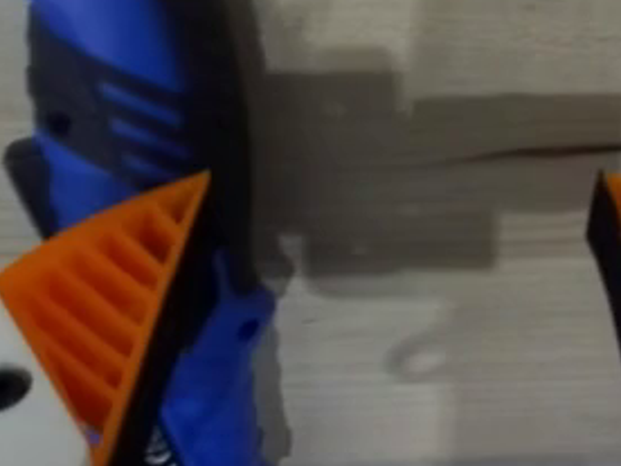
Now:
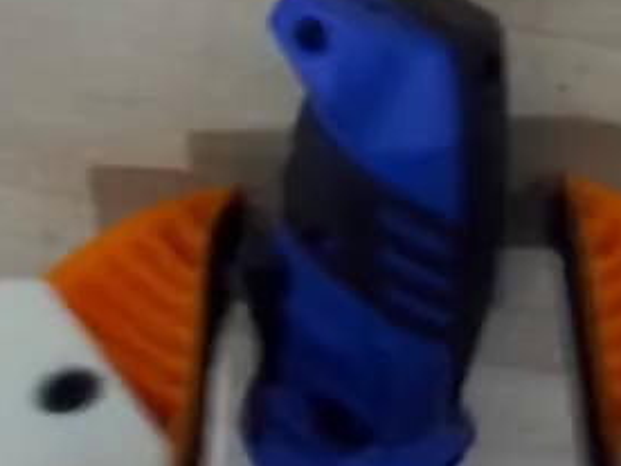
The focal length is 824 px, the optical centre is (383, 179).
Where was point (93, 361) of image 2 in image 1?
on the gripper
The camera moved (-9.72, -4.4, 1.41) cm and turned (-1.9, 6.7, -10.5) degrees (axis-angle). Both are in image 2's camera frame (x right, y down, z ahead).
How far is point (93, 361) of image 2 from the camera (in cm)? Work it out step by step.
Same point in image 1: it moves with the camera, so can't triangulate
Depth by eye: about 12.5 cm
